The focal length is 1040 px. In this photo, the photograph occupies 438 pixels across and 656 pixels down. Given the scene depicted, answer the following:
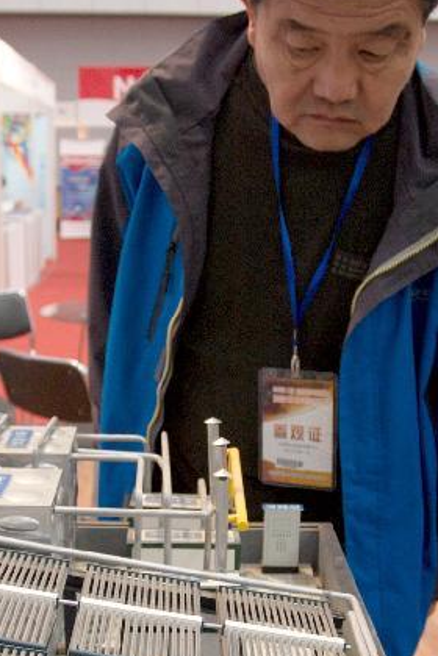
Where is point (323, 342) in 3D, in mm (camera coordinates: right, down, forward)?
(168, 26, 1691)

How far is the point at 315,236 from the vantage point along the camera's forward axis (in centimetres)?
169

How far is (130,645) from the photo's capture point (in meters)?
0.95

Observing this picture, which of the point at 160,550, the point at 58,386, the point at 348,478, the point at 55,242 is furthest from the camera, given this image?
the point at 55,242

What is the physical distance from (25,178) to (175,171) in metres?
9.07

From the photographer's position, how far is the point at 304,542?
4.54 ft

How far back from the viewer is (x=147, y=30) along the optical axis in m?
13.7

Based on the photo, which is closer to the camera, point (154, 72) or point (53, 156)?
point (154, 72)

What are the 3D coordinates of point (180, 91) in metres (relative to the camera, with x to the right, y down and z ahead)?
(-0.06, -0.38, 1.72)

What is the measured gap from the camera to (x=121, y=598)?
1043 millimetres

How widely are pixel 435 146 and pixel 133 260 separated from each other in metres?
0.51

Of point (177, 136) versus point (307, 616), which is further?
point (177, 136)

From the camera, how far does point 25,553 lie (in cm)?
113

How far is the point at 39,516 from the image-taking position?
1.19 meters

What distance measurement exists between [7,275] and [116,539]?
25.5ft

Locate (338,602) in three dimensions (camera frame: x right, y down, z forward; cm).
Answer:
(13, 30, 112)

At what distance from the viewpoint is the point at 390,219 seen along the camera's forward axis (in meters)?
1.59

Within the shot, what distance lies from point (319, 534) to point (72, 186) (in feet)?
40.0

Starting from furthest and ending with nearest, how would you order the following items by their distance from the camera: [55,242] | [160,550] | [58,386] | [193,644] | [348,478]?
[55,242] → [58,386] → [348,478] → [160,550] → [193,644]

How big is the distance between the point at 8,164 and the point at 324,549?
829 cm

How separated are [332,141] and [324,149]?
0.04m

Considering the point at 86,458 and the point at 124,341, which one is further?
the point at 124,341

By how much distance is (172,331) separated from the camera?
1.69 metres
